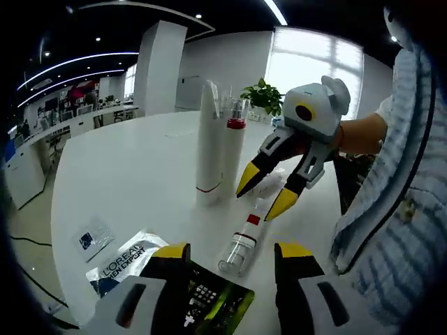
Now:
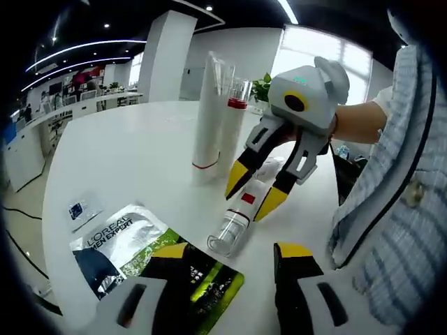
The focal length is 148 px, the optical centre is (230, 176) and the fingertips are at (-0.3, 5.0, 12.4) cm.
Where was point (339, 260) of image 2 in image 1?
[342, 267]
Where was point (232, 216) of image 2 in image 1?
[239, 239]
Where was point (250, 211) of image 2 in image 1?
[256, 232]
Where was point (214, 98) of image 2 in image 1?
[213, 122]
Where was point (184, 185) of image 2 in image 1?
[190, 207]
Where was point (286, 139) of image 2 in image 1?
[294, 150]
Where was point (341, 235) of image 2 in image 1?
[343, 245]
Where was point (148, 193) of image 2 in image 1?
[155, 219]
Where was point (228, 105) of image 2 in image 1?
[228, 126]
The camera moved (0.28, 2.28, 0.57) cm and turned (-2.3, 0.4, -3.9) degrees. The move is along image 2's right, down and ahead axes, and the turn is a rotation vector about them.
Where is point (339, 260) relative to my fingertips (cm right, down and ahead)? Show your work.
In image 1: (342, 267)
Lens distortion: too large to triangulate
Depth ≈ 13.2 cm
Right of the camera ≈ 14.6 cm
Down from the camera ≈ 11.2 cm
Offset = (right, down, depth) - fingertips = (14.6, 11.2, 13.2) - (-0.3, 5.0, 12.4) = (14.9, 6.2, 0.8) cm
Between the fingers? no
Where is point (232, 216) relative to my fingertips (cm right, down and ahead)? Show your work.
In image 1: (239, 239)
Lens distortion: too large to triangulate
Depth ≈ 14.9 cm
Right of the camera = (x - centre x) · depth / focal length = (232 - 230) · 14.9 / 148 = 0.2 cm
Down from the camera = (y - centre y) · depth / focal length = (216 - 176) · 14.9 / 148 = 4.0 cm
Offset = (right, down, depth) - fingertips = (0.2, 4.0, 14.9) - (-0.3, 5.0, 12.4) = (0.5, -1.0, 2.5) cm
Between the fingers? no
